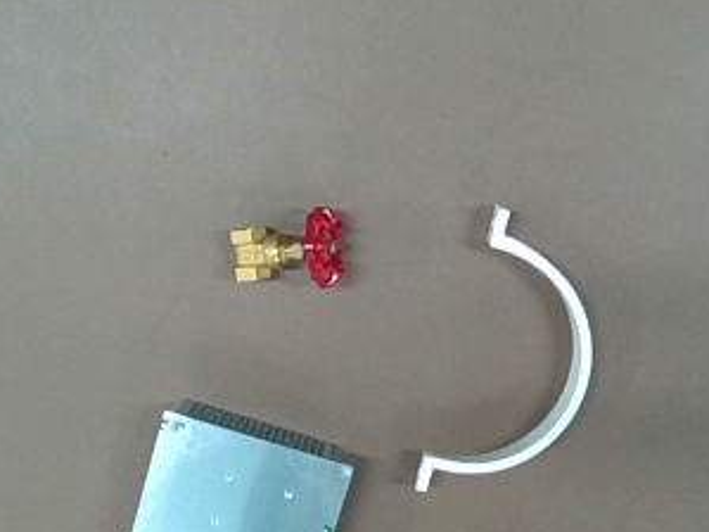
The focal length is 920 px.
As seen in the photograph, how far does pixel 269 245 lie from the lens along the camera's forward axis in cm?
59.8

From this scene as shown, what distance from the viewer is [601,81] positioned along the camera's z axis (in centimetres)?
60.3

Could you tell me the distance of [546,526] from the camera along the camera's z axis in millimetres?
639

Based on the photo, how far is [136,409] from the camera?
0.638 meters

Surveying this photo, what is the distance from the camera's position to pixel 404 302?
2.047 ft

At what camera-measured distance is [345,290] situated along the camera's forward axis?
2.048ft

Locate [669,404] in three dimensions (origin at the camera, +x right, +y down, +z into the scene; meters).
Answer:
(0.219, 0.097, 0.627)

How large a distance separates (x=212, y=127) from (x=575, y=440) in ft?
1.070

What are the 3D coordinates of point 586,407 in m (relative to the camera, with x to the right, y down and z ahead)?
(0.161, 0.098, 0.628)

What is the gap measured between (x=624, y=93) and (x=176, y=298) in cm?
32.7

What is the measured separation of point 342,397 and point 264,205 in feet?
0.464

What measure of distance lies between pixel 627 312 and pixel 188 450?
0.309 metres

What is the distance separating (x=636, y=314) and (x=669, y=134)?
0.122 m

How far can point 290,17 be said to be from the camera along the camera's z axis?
0.605 meters

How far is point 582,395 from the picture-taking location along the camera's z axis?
60.4 centimetres

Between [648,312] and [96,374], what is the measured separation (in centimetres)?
38.1

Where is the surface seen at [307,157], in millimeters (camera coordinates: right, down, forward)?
(-31, -70, 615)

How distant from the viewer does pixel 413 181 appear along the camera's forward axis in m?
0.614
